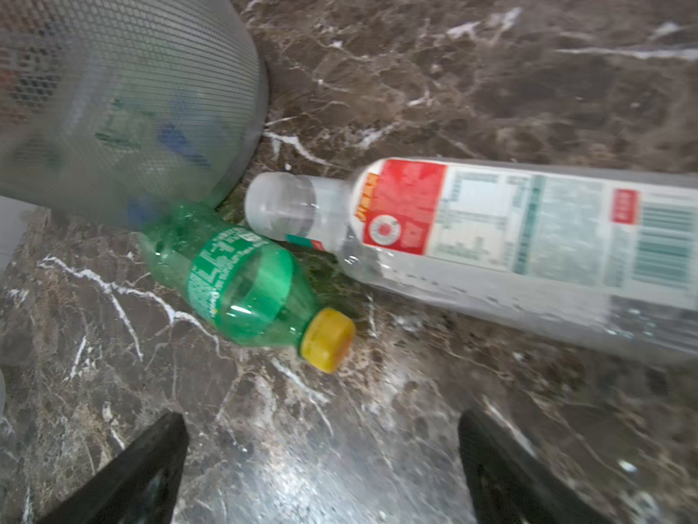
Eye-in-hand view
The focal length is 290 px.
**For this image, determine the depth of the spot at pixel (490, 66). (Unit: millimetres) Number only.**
200

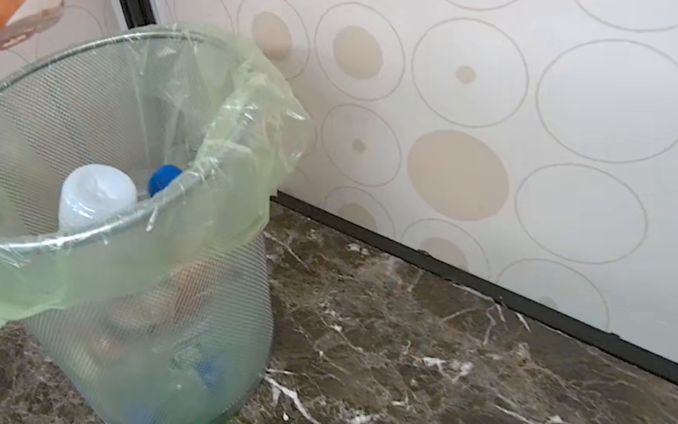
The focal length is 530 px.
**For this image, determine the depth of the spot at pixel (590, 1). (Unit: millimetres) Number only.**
434

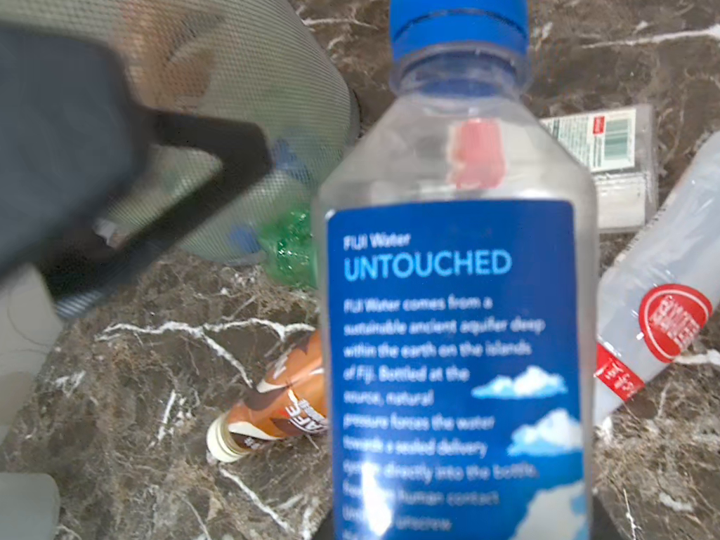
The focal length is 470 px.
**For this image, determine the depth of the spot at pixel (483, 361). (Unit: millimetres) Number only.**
67

